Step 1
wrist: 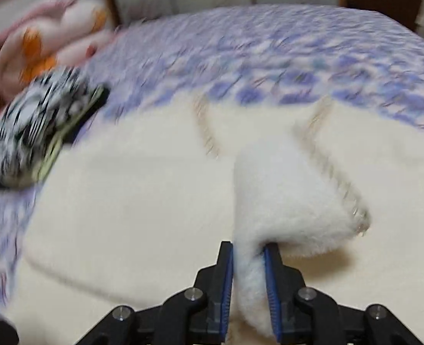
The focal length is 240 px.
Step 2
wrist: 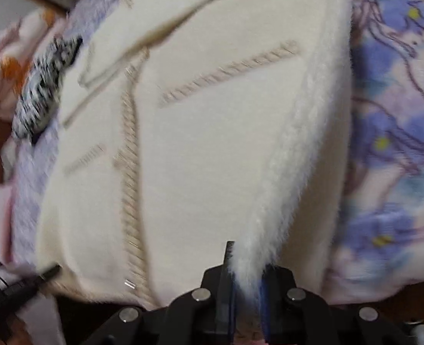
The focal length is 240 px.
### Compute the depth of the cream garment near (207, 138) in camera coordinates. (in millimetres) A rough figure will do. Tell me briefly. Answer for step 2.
The depth at the cream garment near (207, 138) is 195 mm.

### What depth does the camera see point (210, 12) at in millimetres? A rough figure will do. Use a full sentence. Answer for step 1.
Relative to the camera, point (210, 12) sits at a depth of 1085 mm.

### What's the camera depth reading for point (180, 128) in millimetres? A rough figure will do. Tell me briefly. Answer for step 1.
The camera's distance to point (180, 128) comes out to 320 mm.

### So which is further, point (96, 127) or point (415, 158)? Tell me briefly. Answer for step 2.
For point (96, 127) versus point (415, 158), the deeper object is point (96, 127).

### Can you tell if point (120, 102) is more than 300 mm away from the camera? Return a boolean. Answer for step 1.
true

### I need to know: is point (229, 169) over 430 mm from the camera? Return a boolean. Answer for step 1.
false

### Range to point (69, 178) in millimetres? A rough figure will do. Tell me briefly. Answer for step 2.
The distance from the camera to point (69, 178) is 351 mm.

